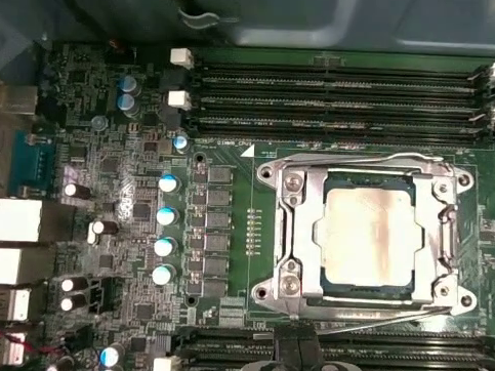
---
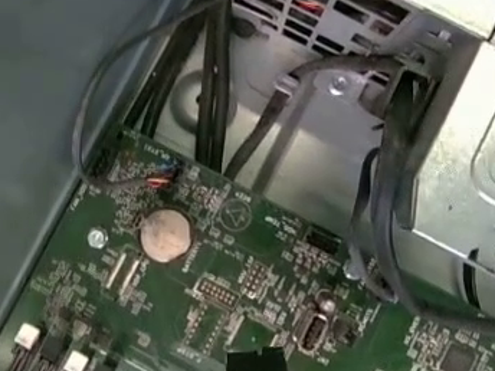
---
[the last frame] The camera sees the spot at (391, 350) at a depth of 22.7 cm.
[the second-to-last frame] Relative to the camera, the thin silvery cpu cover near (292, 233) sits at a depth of 18.4 cm.
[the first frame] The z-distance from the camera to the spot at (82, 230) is 19.4 cm.
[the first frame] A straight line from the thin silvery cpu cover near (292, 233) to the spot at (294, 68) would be 7.9 cm long.
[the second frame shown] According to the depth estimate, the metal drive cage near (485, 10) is 14.7 cm from the camera.
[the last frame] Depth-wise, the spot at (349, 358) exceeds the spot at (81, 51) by 7.1 cm.
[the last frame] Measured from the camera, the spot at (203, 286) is 22.5 cm away.
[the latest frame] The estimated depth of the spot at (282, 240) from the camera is 22.7 cm.
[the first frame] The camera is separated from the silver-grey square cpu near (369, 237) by 17.9 cm.
